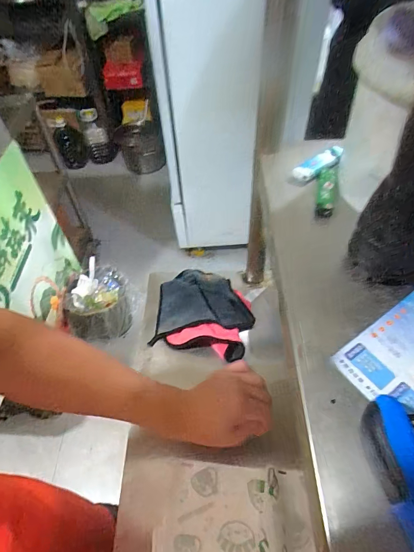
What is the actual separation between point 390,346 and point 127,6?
6.659 feet

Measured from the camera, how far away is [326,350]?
26.9 cm

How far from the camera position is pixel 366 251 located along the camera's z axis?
0.962ft

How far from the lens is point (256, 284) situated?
2.214ft

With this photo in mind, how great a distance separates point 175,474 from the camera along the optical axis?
16.92 inches

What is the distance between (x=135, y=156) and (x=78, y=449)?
1.63m

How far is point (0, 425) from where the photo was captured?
4.035 ft

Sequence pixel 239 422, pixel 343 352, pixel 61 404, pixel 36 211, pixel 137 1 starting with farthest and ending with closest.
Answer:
pixel 137 1
pixel 36 211
pixel 239 422
pixel 61 404
pixel 343 352

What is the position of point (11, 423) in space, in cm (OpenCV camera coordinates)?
(-73.3, 55.5, 124.2)

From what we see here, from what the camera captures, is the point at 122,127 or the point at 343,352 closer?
the point at 343,352

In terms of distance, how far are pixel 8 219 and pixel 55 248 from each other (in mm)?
269

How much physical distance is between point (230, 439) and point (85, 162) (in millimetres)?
2098

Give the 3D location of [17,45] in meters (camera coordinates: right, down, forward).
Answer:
(-0.912, -1.111, 1.592)

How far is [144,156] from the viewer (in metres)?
2.06

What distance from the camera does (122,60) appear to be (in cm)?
176.0

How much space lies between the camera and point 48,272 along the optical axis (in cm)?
117.9

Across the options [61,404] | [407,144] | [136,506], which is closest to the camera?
[407,144]

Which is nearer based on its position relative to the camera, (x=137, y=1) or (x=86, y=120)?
(x=137, y=1)

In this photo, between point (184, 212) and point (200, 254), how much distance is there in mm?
266

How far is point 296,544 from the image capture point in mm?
390

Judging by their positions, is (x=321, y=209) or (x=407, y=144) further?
(x=321, y=209)

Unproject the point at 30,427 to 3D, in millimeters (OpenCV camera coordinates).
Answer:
(-665, 571, 1247)

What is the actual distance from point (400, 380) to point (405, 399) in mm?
14
